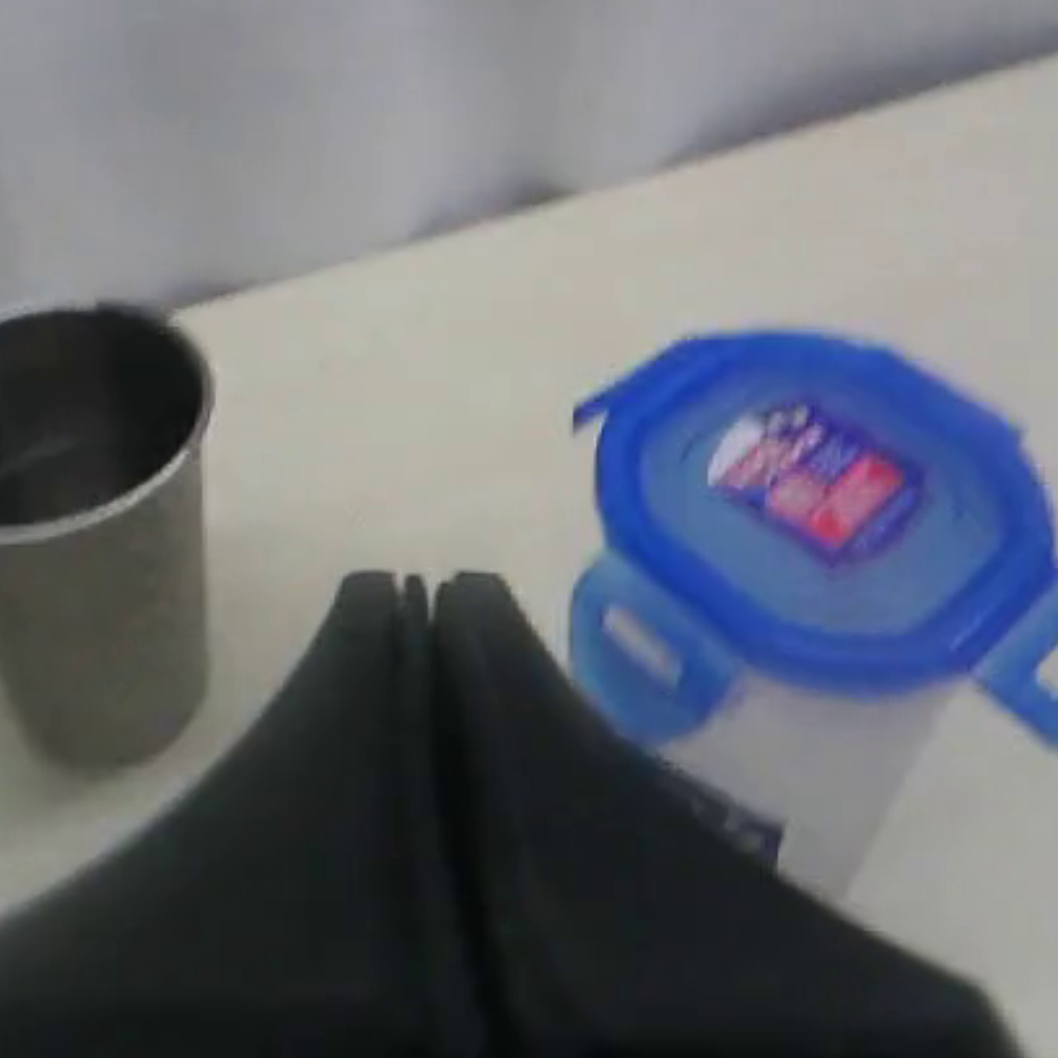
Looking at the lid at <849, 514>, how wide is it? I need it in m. 0.088
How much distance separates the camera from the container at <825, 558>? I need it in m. 0.239
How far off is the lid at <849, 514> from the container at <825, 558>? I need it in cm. 1.3
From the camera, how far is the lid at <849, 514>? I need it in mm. 247
